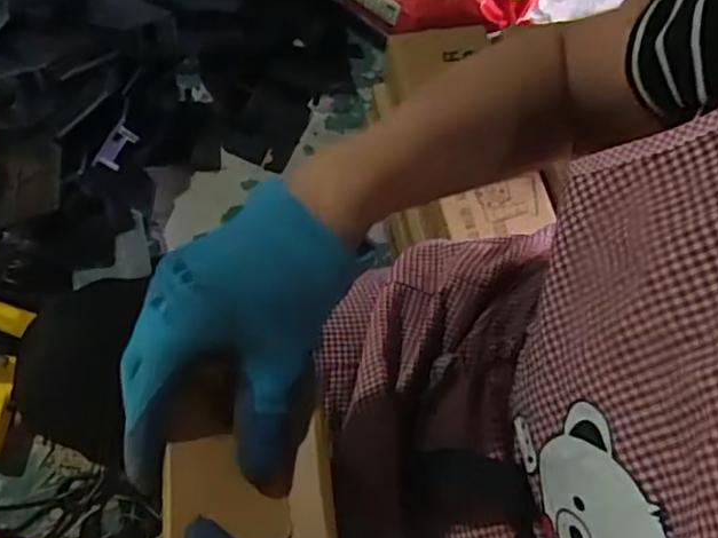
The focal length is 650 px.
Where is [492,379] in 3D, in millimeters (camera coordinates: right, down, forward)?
(76, 63, 390)

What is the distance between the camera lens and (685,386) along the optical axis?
0.26 metres

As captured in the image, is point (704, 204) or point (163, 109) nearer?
point (704, 204)

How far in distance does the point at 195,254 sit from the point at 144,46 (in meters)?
0.75

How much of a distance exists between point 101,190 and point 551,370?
2.308 feet

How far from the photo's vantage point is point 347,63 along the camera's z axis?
1044 mm

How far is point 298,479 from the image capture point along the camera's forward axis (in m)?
0.30

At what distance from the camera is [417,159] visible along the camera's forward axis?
1.100 feet

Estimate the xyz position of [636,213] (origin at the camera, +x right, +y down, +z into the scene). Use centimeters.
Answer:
(11.7, -2.5, 28.9)

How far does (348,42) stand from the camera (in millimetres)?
1056

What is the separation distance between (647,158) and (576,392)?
107 mm

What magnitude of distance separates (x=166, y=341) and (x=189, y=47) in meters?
0.79

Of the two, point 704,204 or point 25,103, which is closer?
point 704,204

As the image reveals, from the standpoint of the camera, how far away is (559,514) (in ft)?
1.05

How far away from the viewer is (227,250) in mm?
286

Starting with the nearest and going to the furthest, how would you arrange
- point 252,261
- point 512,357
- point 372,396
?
point 252,261 < point 512,357 < point 372,396

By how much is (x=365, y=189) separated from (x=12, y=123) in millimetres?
688

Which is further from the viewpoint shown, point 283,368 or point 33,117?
point 33,117

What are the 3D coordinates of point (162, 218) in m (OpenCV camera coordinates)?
(-0.287, -0.075, 0.914)

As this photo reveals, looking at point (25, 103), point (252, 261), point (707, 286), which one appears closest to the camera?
point (707, 286)

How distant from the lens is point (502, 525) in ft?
1.19

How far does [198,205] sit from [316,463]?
2.247 feet

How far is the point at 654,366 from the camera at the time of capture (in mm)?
270
